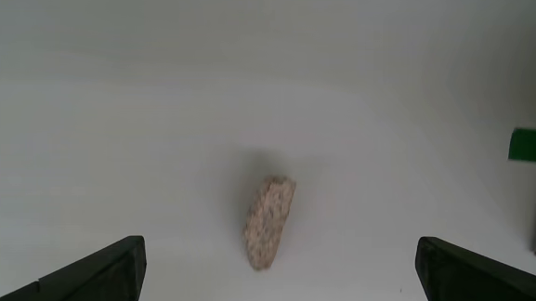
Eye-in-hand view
physical length of the rock (inches):
2.5
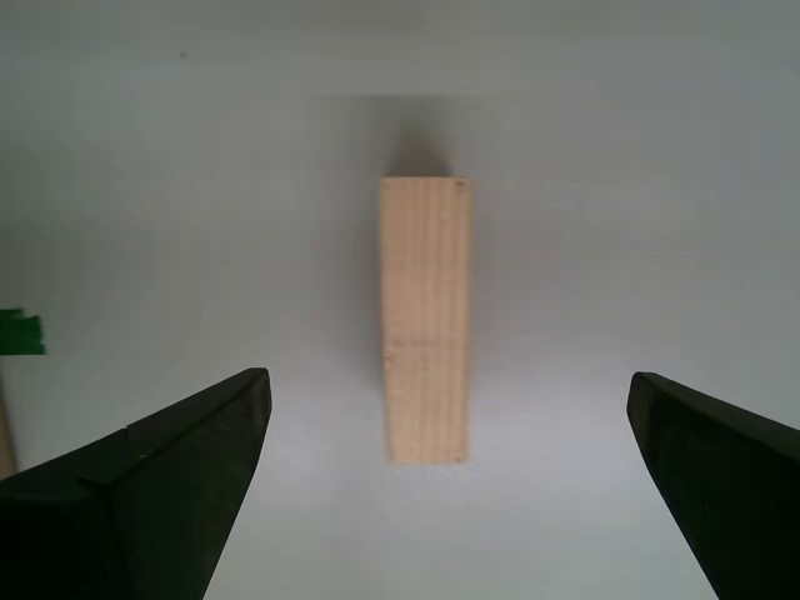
physical length of the wooden block at <426, 211> (inches):
4.8
